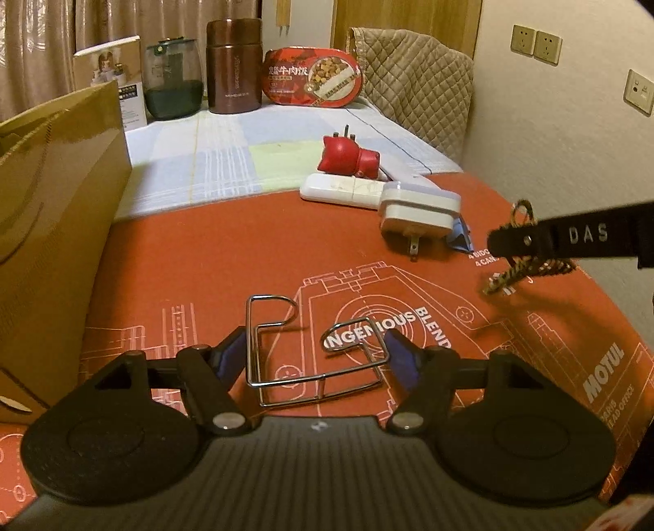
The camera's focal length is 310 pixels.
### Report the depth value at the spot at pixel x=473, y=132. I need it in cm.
That's 86.7 cm.

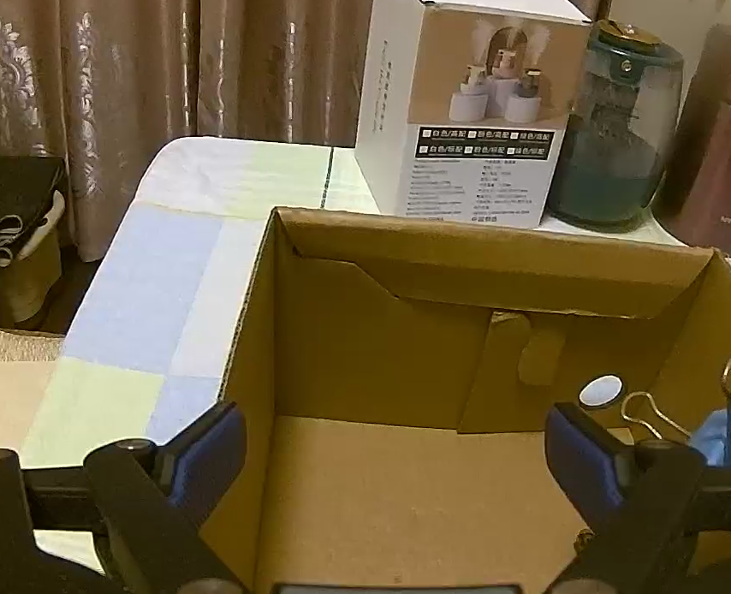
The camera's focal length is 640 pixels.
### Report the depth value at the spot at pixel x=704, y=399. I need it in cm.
That's 27.7 cm.

